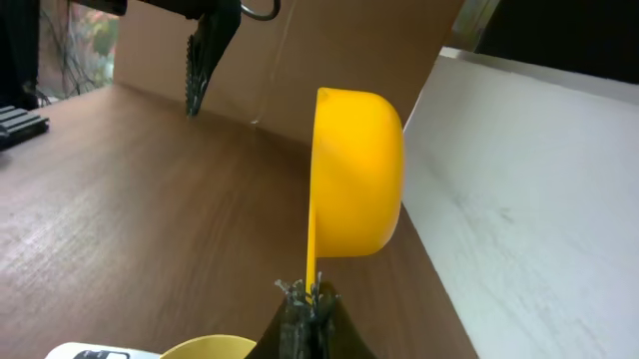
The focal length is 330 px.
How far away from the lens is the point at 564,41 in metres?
0.59

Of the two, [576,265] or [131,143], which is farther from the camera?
[131,143]

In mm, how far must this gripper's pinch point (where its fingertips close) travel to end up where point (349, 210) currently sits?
28

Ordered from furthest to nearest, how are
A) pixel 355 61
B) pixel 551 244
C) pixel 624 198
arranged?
pixel 355 61, pixel 551 244, pixel 624 198

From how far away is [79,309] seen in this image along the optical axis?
318mm

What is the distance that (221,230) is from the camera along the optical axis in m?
0.50

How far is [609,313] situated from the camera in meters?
0.32

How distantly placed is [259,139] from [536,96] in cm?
62.0

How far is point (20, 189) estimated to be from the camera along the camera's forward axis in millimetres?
425

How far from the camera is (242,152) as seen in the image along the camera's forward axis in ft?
2.51

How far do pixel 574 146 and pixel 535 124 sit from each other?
0.09 meters

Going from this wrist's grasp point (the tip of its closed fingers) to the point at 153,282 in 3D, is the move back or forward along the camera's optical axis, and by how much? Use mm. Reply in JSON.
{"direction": "forward", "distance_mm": 280}

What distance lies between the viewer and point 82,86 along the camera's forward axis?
7.328ft

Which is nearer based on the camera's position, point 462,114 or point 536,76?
point 536,76

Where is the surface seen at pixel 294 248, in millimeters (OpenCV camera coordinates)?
(-36, 112, 522)

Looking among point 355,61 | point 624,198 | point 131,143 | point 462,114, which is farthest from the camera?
point 355,61

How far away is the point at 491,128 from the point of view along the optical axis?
592 millimetres

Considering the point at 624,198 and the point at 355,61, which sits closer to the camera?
the point at 624,198

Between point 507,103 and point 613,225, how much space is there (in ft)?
0.96

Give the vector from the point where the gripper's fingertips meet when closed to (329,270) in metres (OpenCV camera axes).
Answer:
(0.021, 0.109, 0.412)

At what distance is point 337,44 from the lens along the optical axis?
0.85 meters

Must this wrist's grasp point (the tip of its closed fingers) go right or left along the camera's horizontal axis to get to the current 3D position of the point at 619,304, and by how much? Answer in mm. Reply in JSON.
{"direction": "right", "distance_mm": 297}

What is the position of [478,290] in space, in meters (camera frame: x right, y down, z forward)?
(0.249, 0.172, 0.495)

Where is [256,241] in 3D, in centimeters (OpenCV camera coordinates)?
(-9.4, 9.8, 50.3)

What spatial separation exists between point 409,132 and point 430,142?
0.15 m

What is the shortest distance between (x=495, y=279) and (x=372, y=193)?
0.47 m

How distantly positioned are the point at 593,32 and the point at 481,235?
0.39 meters
